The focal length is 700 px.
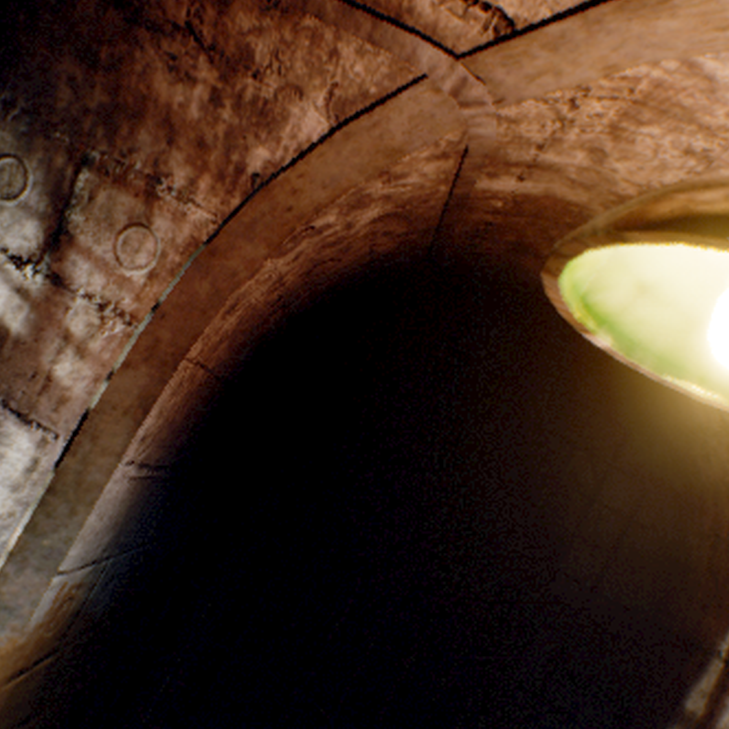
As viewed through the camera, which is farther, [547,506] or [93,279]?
[547,506]

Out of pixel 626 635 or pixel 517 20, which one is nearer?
pixel 517 20

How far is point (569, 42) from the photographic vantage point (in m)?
1.25

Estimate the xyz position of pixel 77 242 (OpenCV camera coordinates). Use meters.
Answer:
(-0.72, -0.30, 1.69)

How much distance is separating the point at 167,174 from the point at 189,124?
13 cm

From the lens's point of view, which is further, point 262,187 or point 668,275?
point 262,187

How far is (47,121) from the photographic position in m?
1.66

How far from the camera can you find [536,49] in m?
1.28

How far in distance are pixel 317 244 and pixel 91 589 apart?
1.28 meters

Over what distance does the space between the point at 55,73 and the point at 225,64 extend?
450 millimetres

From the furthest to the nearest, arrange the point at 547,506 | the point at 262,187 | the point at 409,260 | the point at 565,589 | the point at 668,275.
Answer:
the point at 547,506, the point at 565,589, the point at 409,260, the point at 262,187, the point at 668,275

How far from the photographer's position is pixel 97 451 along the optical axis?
1.69m

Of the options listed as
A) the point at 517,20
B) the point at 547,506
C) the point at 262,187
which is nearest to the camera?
the point at 517,20

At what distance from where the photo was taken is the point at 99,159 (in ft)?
5.44

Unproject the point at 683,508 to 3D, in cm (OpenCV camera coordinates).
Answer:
(105, 49, 252)

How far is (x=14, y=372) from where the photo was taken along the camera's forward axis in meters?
1.67

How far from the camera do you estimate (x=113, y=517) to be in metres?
1.94

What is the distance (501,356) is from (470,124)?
219 cm

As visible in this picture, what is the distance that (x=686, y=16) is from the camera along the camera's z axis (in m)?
1.13

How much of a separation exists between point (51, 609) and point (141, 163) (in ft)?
3.97

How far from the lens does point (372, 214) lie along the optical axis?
1871 mm

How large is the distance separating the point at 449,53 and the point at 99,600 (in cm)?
197

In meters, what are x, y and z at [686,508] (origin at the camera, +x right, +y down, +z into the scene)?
(1.05, 0.49, 2.50)
